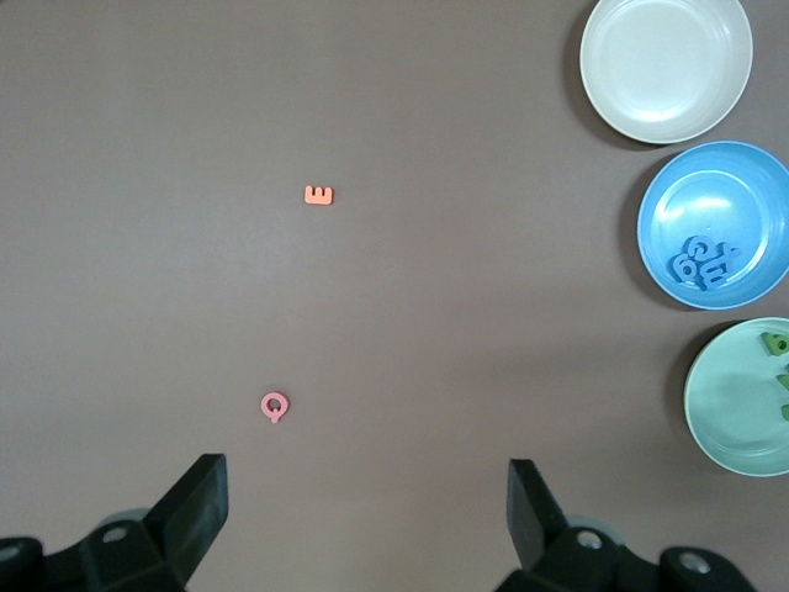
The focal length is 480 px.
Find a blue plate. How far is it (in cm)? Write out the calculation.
Pixel: (713, 237)
Endpoints: (713, 142), (713, 308)
Size in the image = 308 - 142 = 166 px
True size: about 19.7 cm
Depth = focal length * true size / size in the image = 480 * 19.7 / 166 = 57.0 cm
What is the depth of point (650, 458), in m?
0.610
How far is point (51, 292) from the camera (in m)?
0.590
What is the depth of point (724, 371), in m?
0.591
